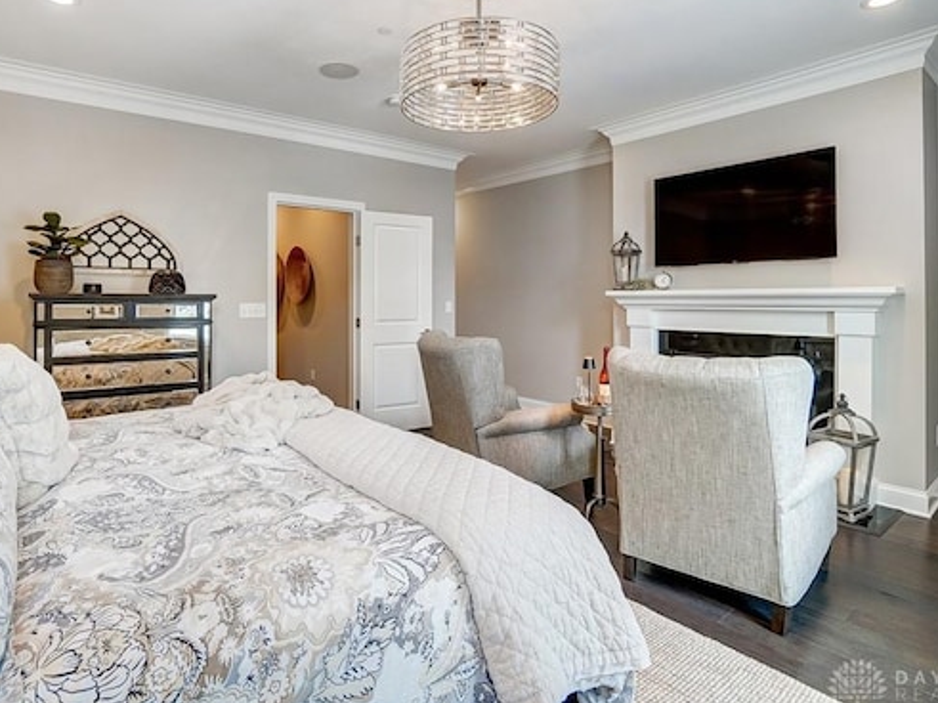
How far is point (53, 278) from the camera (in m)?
3.449
